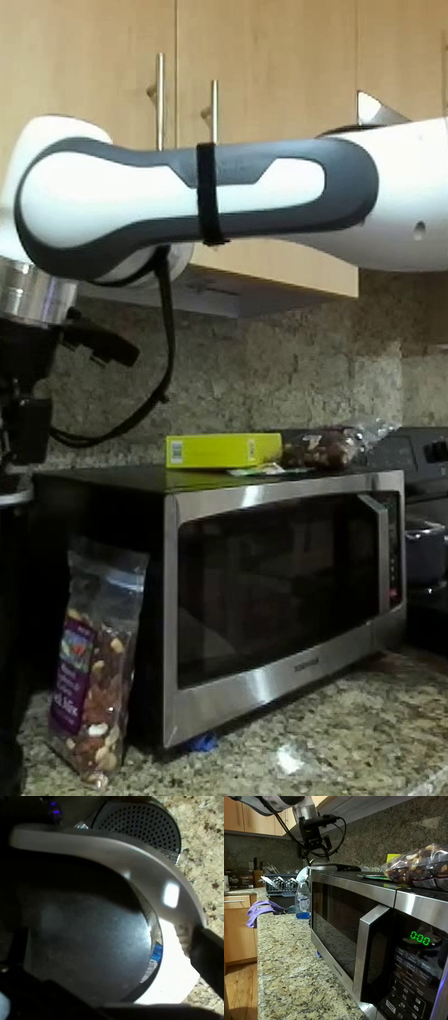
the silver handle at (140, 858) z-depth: 15 cm.
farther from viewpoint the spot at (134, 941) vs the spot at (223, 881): The spot at (223, 881).
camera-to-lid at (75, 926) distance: 16 cm.
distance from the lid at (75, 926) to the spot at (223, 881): 34 cm.
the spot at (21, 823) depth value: 17 cm.
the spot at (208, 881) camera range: 46 cm.
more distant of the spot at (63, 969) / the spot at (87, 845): The spot at (63, 969).
